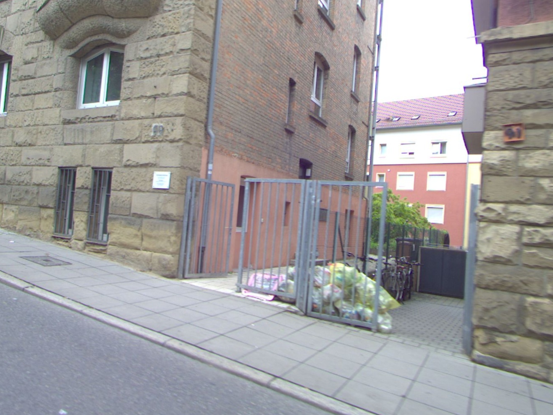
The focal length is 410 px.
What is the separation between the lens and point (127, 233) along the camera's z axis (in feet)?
25.9

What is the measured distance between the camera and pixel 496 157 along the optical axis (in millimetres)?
5150

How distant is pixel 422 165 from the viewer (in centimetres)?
3957

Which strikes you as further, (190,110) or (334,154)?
(334,154)

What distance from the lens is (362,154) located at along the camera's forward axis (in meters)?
18.0

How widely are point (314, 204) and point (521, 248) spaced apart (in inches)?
106

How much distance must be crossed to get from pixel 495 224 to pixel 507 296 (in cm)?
81

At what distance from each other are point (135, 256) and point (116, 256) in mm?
530

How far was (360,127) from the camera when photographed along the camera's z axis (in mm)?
17528

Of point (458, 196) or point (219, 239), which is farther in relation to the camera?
point (458, 196)

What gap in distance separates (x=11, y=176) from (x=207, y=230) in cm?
553

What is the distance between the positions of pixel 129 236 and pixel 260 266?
349cm

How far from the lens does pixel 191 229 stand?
7.64 m

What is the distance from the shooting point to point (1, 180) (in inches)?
394

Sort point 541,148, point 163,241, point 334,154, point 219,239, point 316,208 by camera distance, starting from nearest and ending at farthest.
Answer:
point 541,148 → point 316,208 → point 163,241 → point 219,239 → point 334,154

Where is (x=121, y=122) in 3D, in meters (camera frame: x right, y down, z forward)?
(-3.16, -1.66, 8.20)

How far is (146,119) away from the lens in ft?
25.8

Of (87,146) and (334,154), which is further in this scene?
(334,154)

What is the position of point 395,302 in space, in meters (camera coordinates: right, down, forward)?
(3.03, 2.34, 10.92)

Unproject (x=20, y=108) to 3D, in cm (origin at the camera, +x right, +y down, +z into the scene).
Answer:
(-638, -237, 987)

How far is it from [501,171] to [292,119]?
7358 mm

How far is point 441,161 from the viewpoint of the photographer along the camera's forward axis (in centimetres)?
3866

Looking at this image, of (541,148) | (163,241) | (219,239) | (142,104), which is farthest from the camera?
(219,239)
